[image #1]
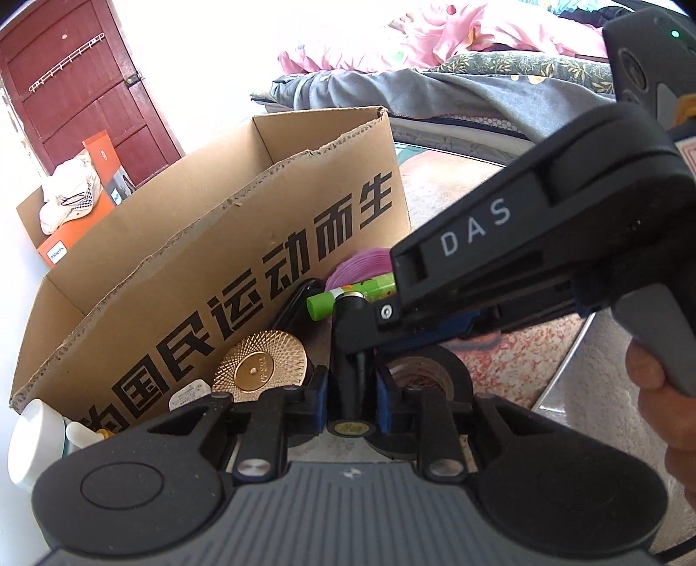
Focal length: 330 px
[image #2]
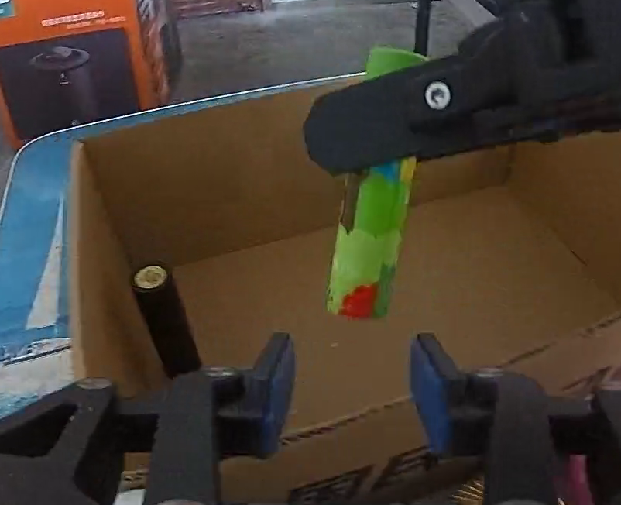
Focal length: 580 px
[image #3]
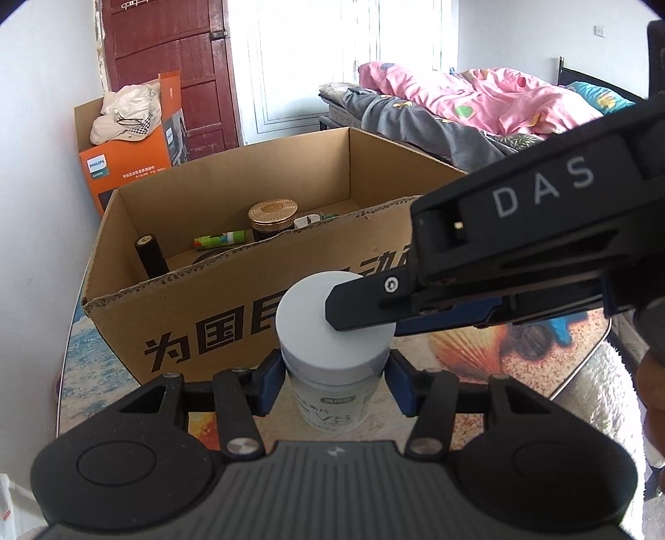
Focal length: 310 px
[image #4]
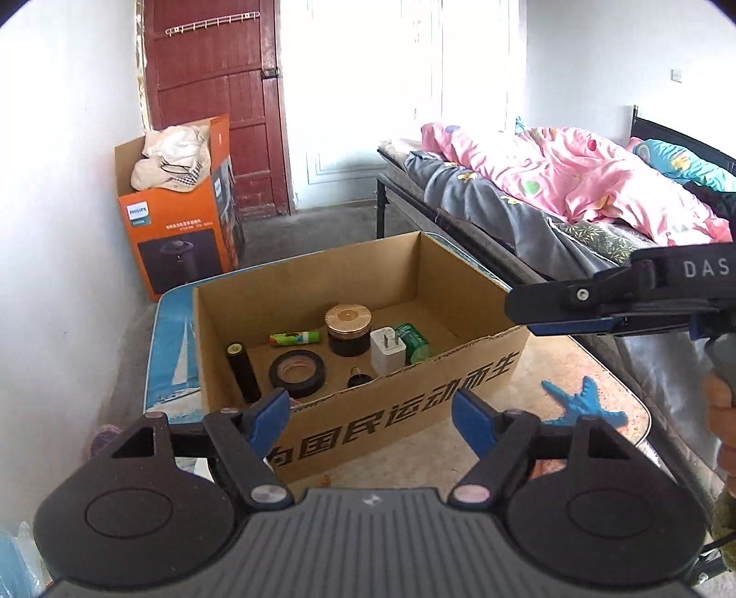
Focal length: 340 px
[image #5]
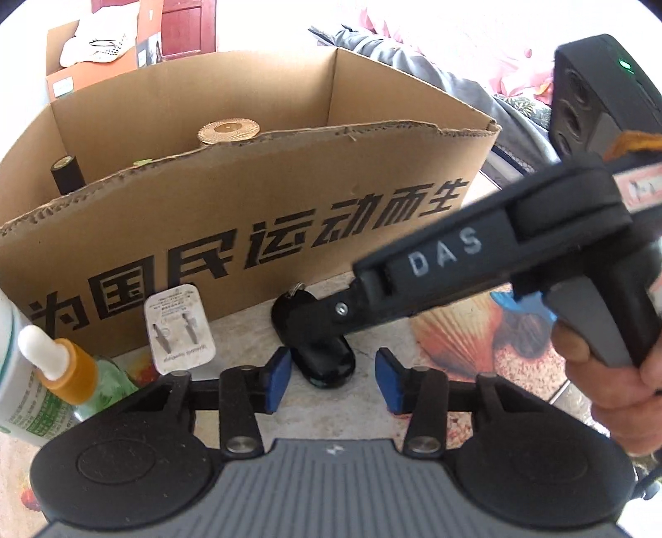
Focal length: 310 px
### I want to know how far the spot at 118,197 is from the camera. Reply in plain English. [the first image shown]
Roughly 104.6 cm.

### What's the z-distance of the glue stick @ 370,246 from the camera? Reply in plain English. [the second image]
13.9 cm.

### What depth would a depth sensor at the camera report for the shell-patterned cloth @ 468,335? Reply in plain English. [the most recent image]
Roughly 19.8 cm from the viewpoint.

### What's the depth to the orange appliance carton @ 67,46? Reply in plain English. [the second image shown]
Roughly 122.5 cm.

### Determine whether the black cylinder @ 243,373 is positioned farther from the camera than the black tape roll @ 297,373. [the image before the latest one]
no

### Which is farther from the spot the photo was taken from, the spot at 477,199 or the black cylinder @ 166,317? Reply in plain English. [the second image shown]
The spot at 477,199, by depth.

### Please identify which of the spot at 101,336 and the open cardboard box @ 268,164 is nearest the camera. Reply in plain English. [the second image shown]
The spot at 101,336 is nearer the lens.

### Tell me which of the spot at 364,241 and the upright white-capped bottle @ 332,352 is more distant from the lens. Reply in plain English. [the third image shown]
The spot at 364,241, it's more distant.

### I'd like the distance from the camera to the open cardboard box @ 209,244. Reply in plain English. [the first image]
15.9 cm or so.

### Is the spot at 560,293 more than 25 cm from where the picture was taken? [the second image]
yes

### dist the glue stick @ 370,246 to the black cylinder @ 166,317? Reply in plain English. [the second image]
Around 17.9 cm.

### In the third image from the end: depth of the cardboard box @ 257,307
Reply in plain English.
The depth is 20.2 cm.

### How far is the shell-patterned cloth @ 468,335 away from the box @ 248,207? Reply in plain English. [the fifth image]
That's roughly 16.4 cm.

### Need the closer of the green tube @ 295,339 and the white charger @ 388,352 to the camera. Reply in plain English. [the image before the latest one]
That's the white charger.

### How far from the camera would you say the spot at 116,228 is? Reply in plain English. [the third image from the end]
24.4 cm.

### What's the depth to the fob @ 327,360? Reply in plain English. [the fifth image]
About 16.0 cm.

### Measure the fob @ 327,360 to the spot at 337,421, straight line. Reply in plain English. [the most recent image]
I get 3.4 cm.

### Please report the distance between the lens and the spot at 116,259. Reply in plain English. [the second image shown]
It's 33.8 cm away.

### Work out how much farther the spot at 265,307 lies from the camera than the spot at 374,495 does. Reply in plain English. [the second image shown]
Estimated 13.2 cm.

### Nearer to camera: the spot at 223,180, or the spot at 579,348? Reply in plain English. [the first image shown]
That's the spot at 579,348.

